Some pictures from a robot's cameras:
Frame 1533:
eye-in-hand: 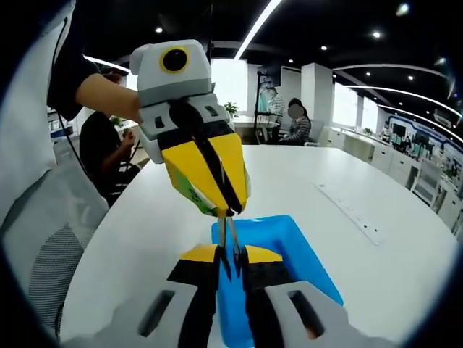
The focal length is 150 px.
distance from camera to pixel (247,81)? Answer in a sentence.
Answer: Measured from the camera, pixel (247,81) is 385 centimeters away.
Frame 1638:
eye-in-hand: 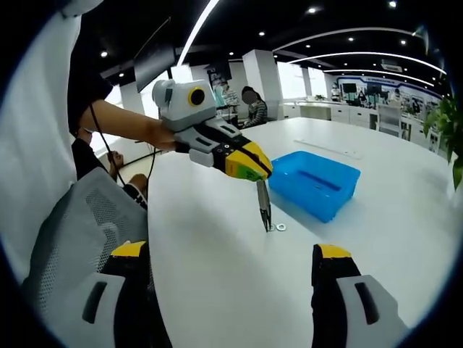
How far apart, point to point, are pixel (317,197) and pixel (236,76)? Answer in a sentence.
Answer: Taking depth into account, pixel (317,197) and pixel (236,76) are 513 centimeters apart.
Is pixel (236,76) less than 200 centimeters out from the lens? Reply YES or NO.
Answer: NO
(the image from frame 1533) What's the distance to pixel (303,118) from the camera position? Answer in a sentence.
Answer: Pixel (303,118) is at a depth of 187 centimeters.
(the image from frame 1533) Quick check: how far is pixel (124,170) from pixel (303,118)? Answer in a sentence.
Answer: The actual distance between pixel (124,170) and pixel (303,118) is close to 216 centimeters.
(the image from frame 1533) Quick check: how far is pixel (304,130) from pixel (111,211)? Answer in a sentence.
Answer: In the real scene, pixel (304,130) and pixel (111,211) are separated by 219 centimeters, point to point.
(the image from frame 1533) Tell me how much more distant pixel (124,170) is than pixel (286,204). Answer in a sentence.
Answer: Relative to pixel (286,204), pixel (124,170) is further back by 50 centimeters.
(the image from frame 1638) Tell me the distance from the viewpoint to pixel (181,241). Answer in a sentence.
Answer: Seen from the camera, pixel (181,241) lies at a depth of 23 centimeters.
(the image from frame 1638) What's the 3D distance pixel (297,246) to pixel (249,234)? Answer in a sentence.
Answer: The distance from pixel (297,246) to pixel (249,234) is 7 centimeters.
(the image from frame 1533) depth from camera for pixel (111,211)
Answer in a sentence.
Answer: The distance between the lens and pixel (111,211) is 28 centimeters.
